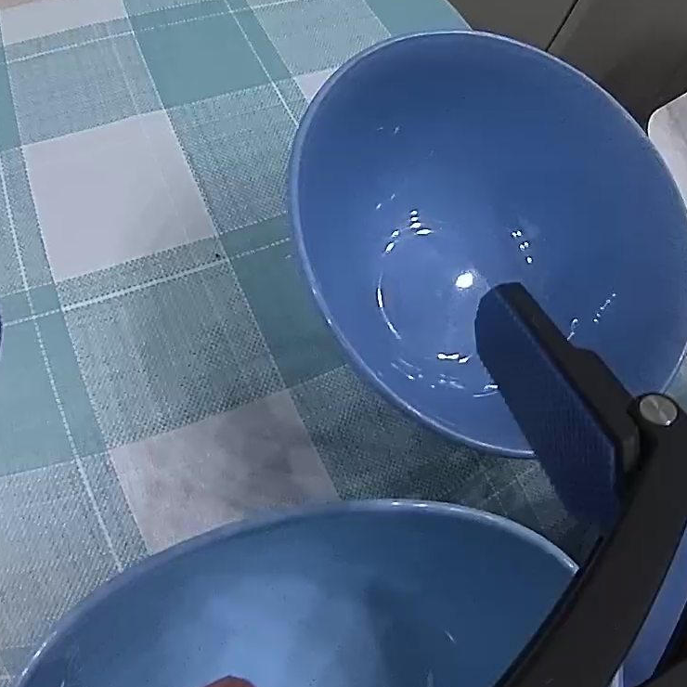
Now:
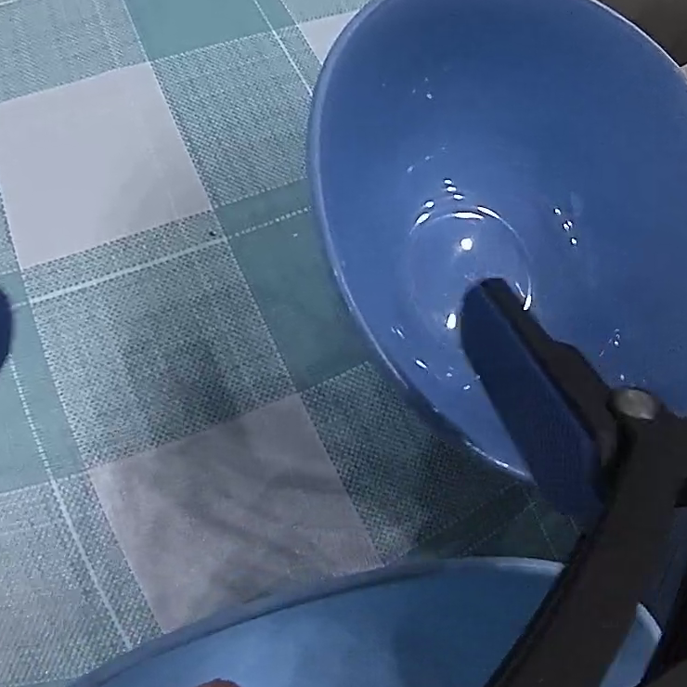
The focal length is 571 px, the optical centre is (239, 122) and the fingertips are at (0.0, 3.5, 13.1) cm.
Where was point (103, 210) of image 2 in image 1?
[125, 235]
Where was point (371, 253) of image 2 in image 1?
[347, 274]
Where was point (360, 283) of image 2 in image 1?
[335, 299]
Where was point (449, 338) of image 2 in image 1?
[421, 345]
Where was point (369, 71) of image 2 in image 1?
[347, 119]
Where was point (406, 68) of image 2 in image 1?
[380, 116]
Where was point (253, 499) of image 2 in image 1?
[248, 478]
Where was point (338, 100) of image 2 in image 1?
[318, 143]
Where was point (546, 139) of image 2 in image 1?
[505, 175]
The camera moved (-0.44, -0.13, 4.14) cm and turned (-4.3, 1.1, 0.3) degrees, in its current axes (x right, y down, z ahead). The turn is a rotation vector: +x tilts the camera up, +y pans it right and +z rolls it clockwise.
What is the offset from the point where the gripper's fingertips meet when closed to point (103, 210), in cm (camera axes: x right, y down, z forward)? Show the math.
In image 1: (125, 235)
Lens distortion: too large to triangulate
Estimated depth: about 21.0 cm
Right of the camera = (x - centre x) * depth / focal length = (103 - 239) * 21.0 / 571 = -5.0 cm
Down from the camera = (y - centre y) * depth / focal length = (210 - 122) * 21.0 / 571 = 3.2 cm
Offset = (right, down, depth) - fingertips = (-5.0, 3.2, 21.0) - (0.0, 3.5, 13.1) = (-5.0, -0.3, 7.9) cm
Would closing now pinch that exact spot? no
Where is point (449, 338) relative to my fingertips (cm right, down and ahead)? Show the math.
In image 1: (421, 345)
Lens distortion: too large to triangulate
Estimated depth: about 17.6 cm
Right of the camera: about 7.2 cm
Down from the camera: about 7.4 cm
Offset = (right, down, depth) - fingertips = (7.2, 7.4, 17.6) - (0.0, 3.5, 13.1) = (7.2, 3.9, 4.5) cm
Would closing now pinch that exact spot? no
